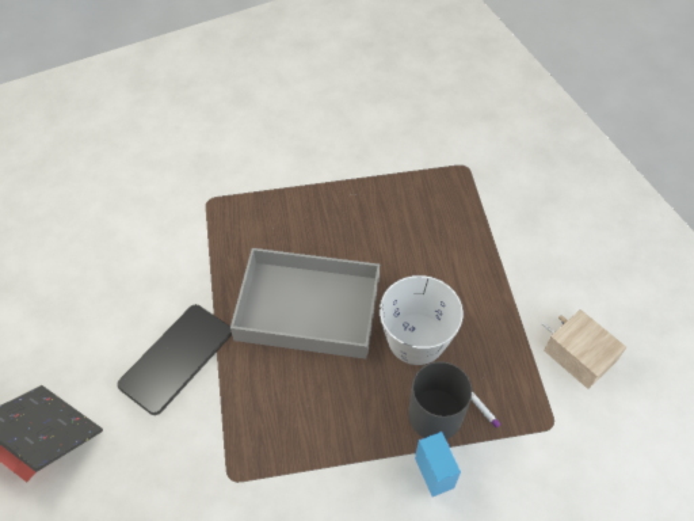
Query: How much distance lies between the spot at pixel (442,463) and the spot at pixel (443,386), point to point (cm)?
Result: 13
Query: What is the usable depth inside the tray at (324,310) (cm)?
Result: 3
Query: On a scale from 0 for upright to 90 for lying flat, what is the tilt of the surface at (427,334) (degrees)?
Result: 90
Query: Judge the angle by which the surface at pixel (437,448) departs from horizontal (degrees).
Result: 0
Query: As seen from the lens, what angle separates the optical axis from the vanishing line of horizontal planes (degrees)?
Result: 57
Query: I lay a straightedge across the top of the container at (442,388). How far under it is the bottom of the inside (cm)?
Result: 8
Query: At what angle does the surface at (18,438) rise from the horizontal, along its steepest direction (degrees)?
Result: 36
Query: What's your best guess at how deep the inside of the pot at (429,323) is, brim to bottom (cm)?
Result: 8
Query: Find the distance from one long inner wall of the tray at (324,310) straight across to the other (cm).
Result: 12
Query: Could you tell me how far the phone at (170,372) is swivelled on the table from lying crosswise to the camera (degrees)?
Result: 54
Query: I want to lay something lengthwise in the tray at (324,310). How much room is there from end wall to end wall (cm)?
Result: 18
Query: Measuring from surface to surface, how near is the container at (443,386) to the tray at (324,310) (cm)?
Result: 8
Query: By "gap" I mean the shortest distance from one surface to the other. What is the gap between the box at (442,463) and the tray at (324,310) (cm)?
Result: 15
